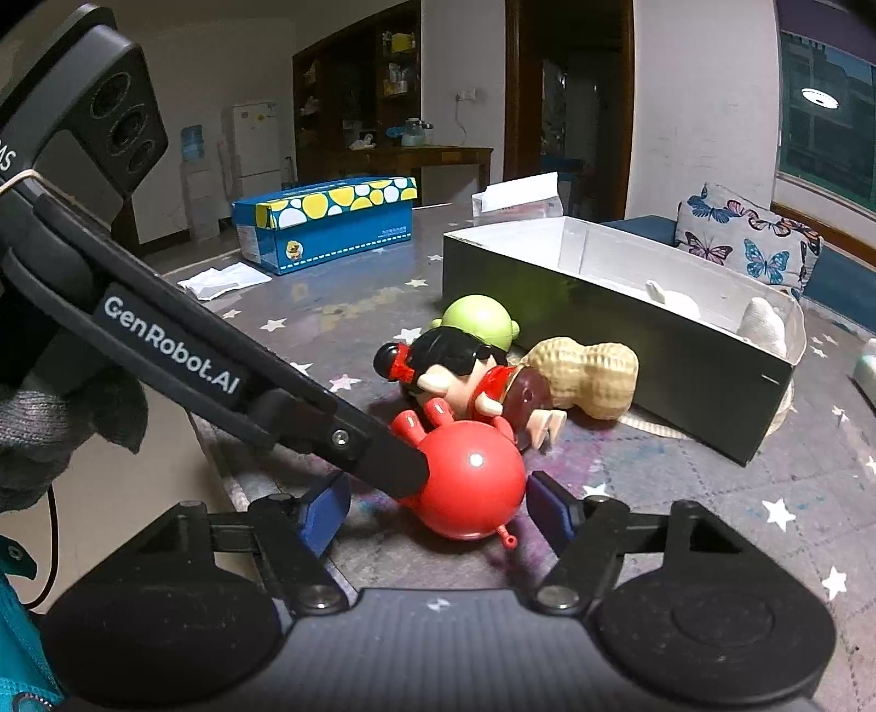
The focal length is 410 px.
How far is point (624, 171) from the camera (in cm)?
181.9
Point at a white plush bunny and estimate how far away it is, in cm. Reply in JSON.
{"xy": [679, 300], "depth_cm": 28.4}
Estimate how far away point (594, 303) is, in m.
0.240
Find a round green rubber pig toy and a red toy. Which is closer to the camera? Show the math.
Round green rubber pig toy: at (479, 315), depth ≈ 25.9 cm
Red toy: at (472, 493), depth ≈ 12.9 cm
Comparison: 12.9 < 25.9
Answer: red toy
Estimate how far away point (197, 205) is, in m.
3.627
